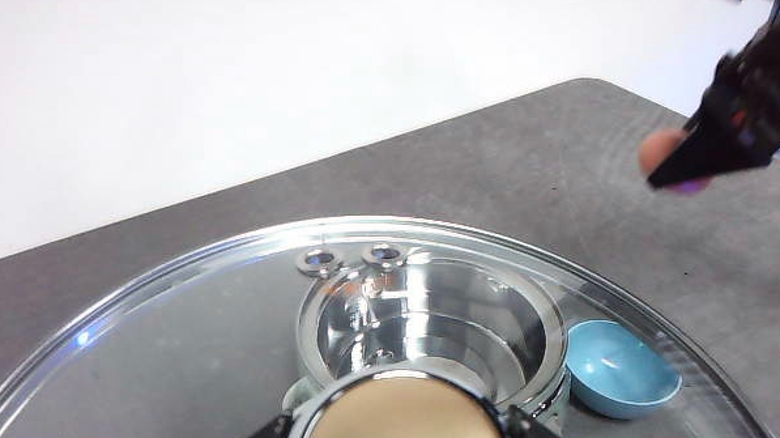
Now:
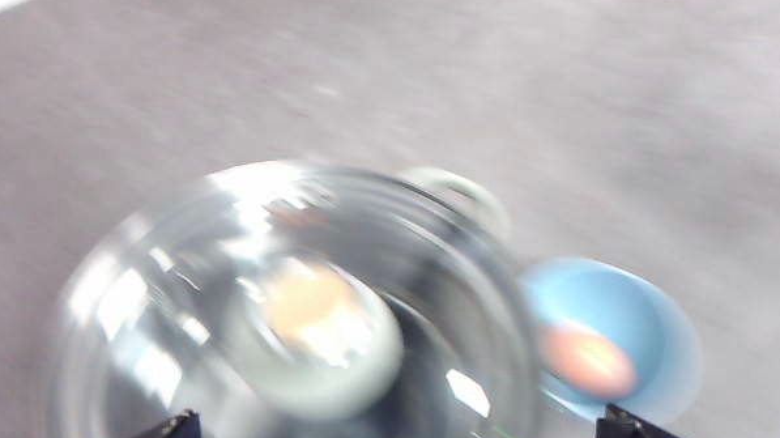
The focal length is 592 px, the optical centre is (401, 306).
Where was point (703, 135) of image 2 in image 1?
[741, 268]
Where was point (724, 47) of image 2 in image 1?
[764, 214]
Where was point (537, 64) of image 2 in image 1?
[612, 219]
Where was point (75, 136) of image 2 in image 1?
hidden
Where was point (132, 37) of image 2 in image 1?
[342, 193]
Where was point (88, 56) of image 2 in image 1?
[315, 202]
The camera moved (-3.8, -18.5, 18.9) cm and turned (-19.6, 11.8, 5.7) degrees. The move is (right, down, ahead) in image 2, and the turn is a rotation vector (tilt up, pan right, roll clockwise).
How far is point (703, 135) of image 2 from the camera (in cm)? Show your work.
In image 1: (741, 268)
Lens distortion: small
Corrected for the turn = (741, 268) rotated by (19.6, -11.8, -5.7) degrees = (600, 36)
Shift in x = 600 - 703 = -103 px
Pixels from centre = 600 - 401 = 199 px
Depth = (focal length * move right - pixels from centre * move ahead) / shift = (592 * (-3.8) - 199 * 18.9) / (-103) = (-2249.6 - 3761.1) / (-103) = -6010.7 / (-103) = 58.4 cm
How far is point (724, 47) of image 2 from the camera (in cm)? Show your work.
In image 1: (764, 214)
Lens distortion: small
Corrected for the turn = (764, 214) rotated by (19.6, -11.8, -5.7) degrees = (625, -25)
Shift in x = 625 - 724 = -99 px
Pixels from centre = 625 - 401 = 224 px
Depth = (focal length * move right - pixels from centre * move ahead) / shift = (592 * (-3.8) - 224 * 18.9) / (-99) = (-2249.6 - 4233.6) / (-99) = -6483.2 / (-99) = 65.5 cm
